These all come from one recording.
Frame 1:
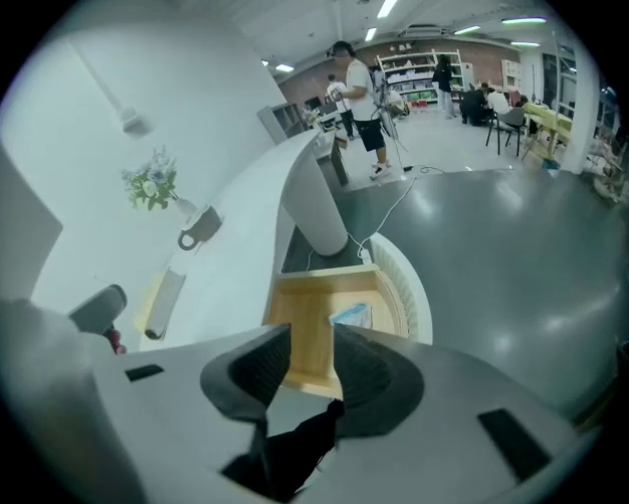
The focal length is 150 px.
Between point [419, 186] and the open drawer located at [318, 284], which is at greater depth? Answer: point [419, 186]
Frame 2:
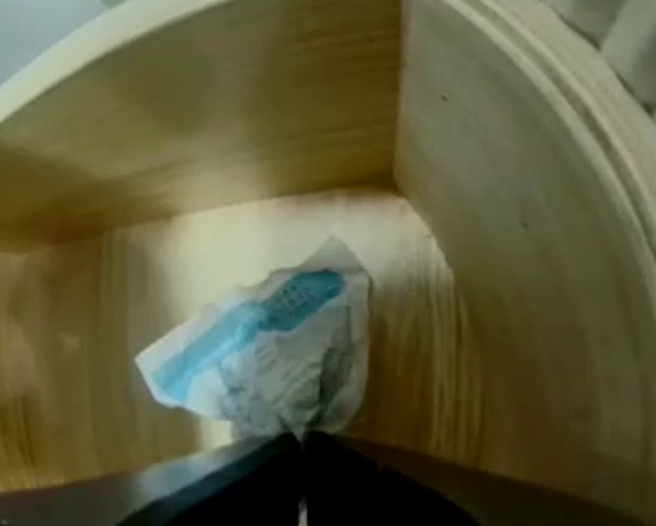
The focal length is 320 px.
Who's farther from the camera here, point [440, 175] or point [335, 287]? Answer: point [335, 287]
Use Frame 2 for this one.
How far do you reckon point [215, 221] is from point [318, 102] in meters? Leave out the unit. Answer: 0.09
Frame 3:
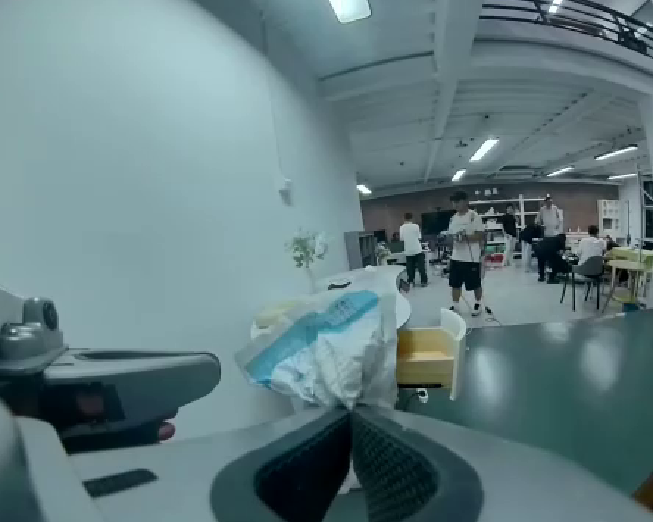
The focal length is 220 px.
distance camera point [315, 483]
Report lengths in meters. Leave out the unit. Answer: 0.06
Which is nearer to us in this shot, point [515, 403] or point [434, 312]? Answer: point [515, 403]
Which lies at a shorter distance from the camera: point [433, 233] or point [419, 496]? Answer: point [419, 496]
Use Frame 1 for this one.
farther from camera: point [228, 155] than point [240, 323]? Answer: Yes.
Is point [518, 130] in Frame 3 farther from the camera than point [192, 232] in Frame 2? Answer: Yes.
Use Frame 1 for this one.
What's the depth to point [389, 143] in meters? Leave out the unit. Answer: 2.23
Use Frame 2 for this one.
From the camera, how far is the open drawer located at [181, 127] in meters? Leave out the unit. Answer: 0.08
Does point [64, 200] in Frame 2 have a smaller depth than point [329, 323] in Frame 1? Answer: Yes.
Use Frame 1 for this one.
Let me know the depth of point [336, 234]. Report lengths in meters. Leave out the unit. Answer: 1.03
